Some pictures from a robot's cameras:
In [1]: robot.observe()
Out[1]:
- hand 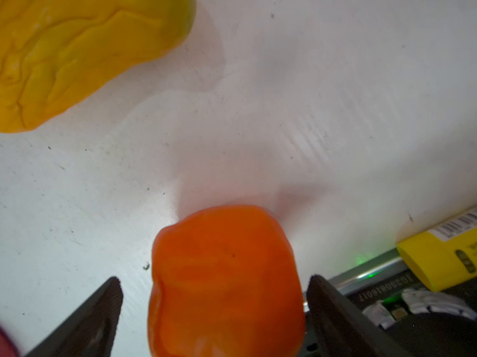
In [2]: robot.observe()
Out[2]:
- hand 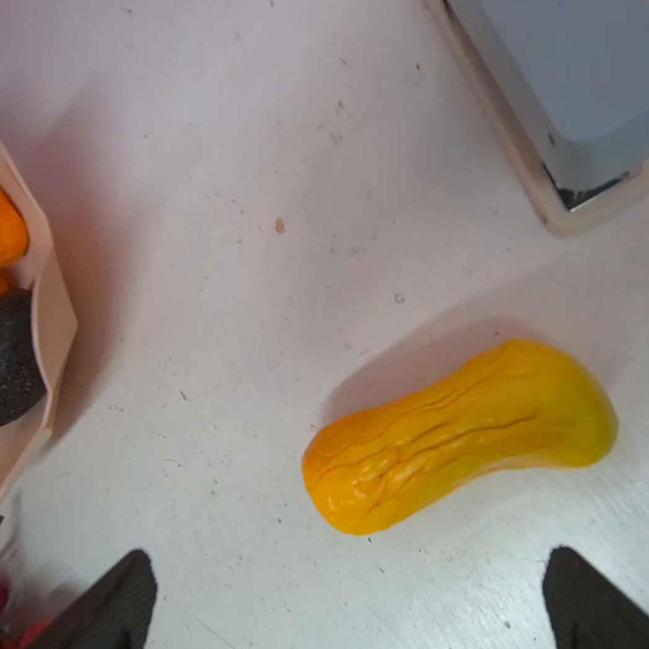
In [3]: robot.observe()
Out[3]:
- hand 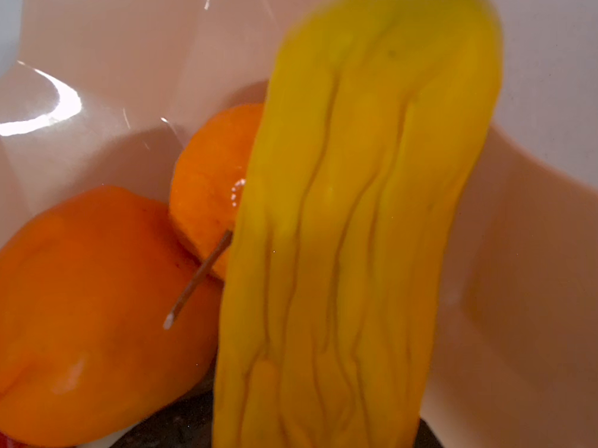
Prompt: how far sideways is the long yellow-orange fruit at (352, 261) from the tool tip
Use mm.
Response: right 9

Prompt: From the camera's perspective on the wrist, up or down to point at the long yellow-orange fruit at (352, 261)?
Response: up

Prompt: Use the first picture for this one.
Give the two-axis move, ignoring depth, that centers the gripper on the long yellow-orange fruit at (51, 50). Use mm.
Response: left 58, up 88

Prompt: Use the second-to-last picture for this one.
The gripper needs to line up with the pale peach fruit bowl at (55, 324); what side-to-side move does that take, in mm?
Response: left 150

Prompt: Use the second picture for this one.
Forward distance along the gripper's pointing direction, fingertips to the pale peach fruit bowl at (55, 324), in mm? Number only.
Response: 140

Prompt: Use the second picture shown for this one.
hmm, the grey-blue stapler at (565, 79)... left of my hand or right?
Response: right

